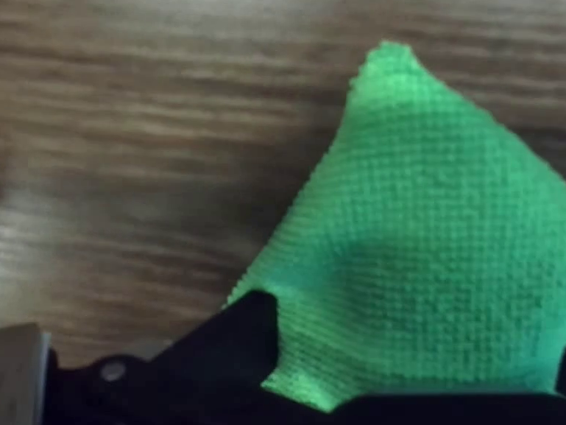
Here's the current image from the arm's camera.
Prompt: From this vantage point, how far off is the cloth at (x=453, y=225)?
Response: 10.7 centimeters

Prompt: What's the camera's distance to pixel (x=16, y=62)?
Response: 13.0 centimeters

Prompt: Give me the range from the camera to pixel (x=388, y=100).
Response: 11.0 centimeters

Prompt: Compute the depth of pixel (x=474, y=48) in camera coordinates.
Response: 11.5 centimeters

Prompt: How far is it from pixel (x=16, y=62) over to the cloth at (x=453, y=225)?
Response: 10.6 centimeters

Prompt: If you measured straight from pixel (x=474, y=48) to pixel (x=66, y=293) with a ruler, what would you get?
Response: 11.7 centimeters

